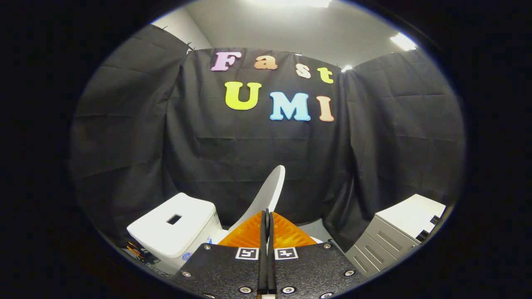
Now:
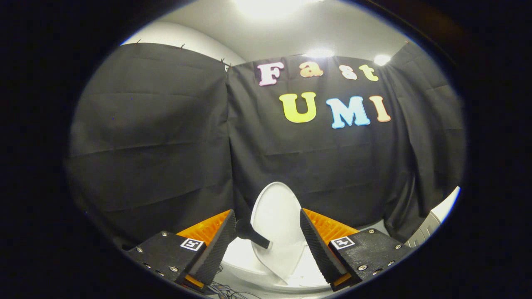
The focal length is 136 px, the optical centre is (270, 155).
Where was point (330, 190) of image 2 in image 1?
[259, 182]
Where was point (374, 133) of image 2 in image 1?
[314, 130]
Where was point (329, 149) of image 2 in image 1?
[262, 139]
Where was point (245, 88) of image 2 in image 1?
[195, 71]
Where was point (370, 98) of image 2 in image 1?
[318, 97]
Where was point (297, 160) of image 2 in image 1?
[227, 147]
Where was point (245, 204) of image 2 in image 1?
[173, 186]
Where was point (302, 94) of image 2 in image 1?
[248, 84]
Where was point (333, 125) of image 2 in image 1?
[271, 116]
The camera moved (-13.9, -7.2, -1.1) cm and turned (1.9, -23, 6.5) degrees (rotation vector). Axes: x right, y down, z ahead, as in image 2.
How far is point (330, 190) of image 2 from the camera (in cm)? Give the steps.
Same point in image 1: (259, 182)
Lens distortion: too large to triangulate
Estimated depth ≈ 107.1 cm
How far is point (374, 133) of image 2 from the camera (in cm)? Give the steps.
Same point in image 1: (314, 130)
Lens distortion: too large to triangulate
Estimated depth ≈ 96.6 cm
